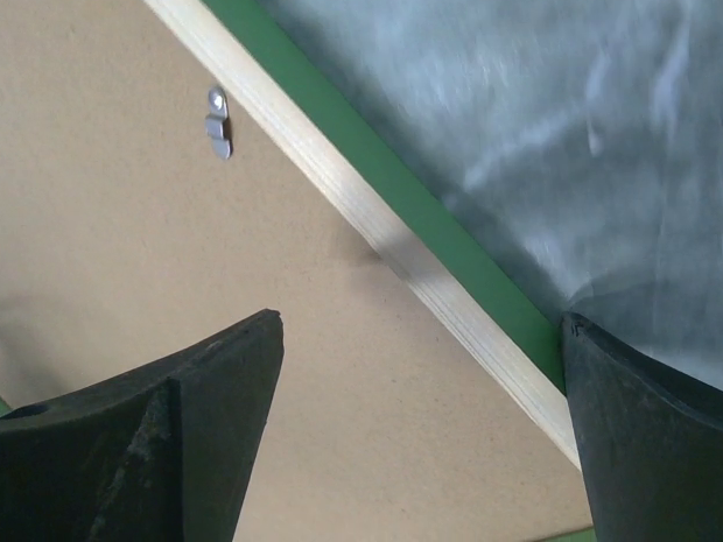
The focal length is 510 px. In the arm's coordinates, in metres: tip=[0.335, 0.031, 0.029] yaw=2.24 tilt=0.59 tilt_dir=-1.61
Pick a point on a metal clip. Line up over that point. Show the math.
Metal clip: pixel (216, 121)
Where the gripper would land: (428, 311)
Error right in the image ≈ -0.080 m
Error up in the image ≈ 0.048 m
Image right, in the arm's axes = (cos(yaw), sin(yaw)) = (cos(2.24), sin(2.24)) = (-0.620, 0.784)
Image up, in the arm's axes = (-sin(yaw), cos(yaw)) = (-0.784, -0.620)
Move = error right × image right + error up × image up = -0.080 × (-0.620, 0.784) + 0.048 × (-0.784, -0.620) = (0.012, -0.092) m
Target = tip + move = (0.335, 0.031) + (0.012, -0.092) = (0.347, -0.061) m
Length of the move = √(0.012² + (-0.092)²) = 0.093 m
Lined up before the move (within 0.02 m)? 0.093 ≥ 0.02, so no
